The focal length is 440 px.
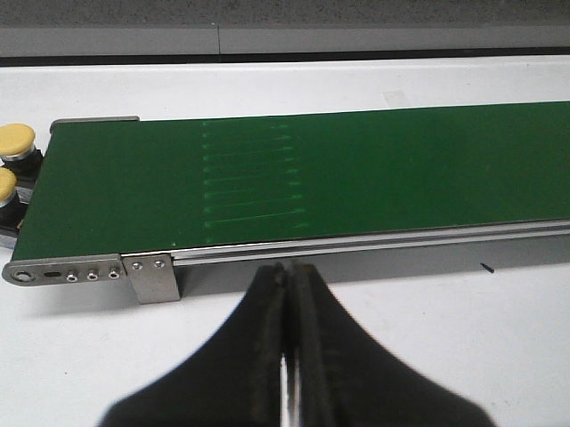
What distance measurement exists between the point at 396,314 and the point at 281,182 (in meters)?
0.15

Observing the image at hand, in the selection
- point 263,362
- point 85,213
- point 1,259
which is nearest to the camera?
point 263,362

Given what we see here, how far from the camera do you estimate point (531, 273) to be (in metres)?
0.41

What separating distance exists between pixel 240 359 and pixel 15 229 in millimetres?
375

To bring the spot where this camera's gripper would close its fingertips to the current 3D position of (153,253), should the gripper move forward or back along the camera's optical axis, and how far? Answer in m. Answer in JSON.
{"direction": "forward", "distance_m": 0.206}

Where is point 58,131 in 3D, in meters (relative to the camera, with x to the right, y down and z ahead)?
(-0.205, -0.058, 0.399)

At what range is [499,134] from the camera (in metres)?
0.43

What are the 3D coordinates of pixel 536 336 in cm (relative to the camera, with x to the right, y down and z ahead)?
(21.0, 11.8, 37.1)

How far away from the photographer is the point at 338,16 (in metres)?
0.58

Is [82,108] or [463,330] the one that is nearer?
[463,330]

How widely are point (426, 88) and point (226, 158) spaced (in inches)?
13.35

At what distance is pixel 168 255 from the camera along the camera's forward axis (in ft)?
1.06

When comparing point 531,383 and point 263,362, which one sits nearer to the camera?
point 263,362

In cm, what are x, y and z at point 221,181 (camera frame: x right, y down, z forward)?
(-5.4, -1.2, 37.1)

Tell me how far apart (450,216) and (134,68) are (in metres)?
0.45

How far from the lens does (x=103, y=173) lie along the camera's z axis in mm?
370

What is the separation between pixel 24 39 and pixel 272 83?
0.32 m

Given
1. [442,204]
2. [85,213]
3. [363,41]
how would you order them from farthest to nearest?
[363,41]
[442,204]
[85,213]

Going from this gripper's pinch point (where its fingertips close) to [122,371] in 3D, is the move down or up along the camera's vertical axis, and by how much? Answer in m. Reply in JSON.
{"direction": "down", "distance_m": 0.100}

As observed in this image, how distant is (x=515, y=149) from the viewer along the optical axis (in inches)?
16.45

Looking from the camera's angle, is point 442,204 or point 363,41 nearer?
point 442,204

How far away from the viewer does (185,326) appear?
361mm

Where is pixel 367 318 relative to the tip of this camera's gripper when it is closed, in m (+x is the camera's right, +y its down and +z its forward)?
(0.069, 0.072, 0.256)

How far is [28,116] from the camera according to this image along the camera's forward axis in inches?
20.14

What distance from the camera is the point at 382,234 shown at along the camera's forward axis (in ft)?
1.13

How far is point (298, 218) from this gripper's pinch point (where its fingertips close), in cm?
23.3

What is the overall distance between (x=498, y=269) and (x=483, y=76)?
32.8 cm
